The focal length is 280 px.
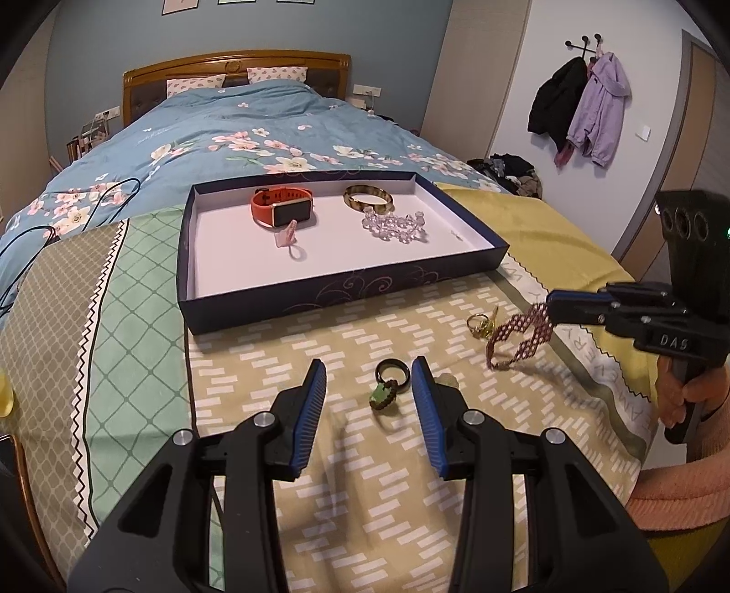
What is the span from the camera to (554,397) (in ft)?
0.574

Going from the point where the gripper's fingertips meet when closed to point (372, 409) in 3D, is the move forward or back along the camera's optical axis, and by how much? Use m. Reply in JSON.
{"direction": "forward", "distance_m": 0.022}

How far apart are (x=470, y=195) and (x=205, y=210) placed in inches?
15.45

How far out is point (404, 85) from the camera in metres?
2.064

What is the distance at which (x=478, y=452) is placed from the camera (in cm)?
6.2

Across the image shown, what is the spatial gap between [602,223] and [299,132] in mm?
1655

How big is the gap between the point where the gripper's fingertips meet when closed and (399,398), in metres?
0.046

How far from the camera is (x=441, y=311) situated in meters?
0.223

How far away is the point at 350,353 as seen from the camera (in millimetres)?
179

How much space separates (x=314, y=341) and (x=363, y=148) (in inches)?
35.06

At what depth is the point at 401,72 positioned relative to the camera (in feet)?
6.402

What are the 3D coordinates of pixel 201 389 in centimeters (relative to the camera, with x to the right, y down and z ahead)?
(-9.7, 5.6, 13.7)

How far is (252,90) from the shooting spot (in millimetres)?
1366

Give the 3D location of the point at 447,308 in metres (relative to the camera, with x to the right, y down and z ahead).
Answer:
(0.066, 0.012, 0.228)

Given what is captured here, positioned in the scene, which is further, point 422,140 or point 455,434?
point 422,140

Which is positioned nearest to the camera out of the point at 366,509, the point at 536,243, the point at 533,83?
the point at 366,509

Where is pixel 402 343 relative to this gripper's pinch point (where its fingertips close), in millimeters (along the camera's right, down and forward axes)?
(24, 0, 62)

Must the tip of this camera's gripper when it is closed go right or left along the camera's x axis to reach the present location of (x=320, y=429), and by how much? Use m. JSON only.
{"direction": "left", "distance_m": 0.025}

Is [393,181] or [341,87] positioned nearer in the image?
[393,181]

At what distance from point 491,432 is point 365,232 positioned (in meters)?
0.245

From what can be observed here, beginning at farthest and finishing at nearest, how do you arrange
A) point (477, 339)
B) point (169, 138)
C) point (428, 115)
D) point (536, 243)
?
1. point (428, 115)
2. point (169, 138)
3. point (536, 243)
4. point (477, 339)

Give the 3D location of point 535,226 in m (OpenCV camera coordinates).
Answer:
(0.287, -0.115, 0.411)

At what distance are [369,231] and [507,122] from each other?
203.0cm

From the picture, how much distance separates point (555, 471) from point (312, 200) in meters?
0.283

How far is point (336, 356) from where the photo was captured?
0.578 feet

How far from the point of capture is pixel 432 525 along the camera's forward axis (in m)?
0.105

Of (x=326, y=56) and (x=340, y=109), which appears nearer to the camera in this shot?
(x=340, y=109)
